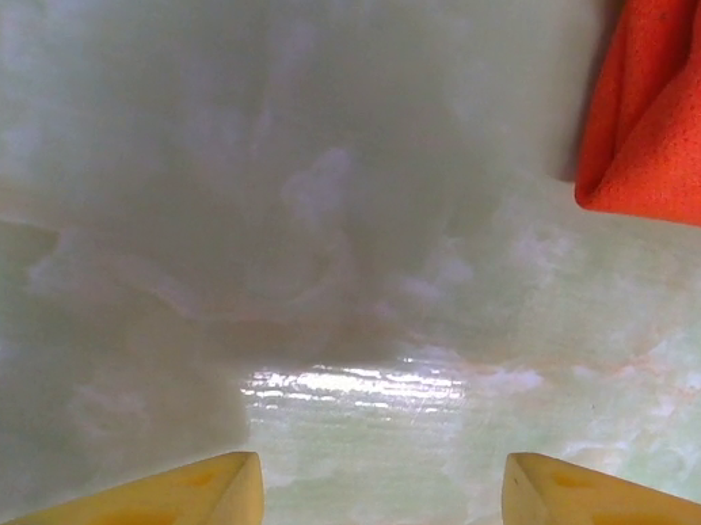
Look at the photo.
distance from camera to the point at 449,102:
95 millimeters
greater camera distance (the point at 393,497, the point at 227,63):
the point at 393,497
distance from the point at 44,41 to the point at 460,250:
75 millimeters
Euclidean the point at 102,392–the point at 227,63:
58 millimeters
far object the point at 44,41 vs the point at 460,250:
the point at 460,250
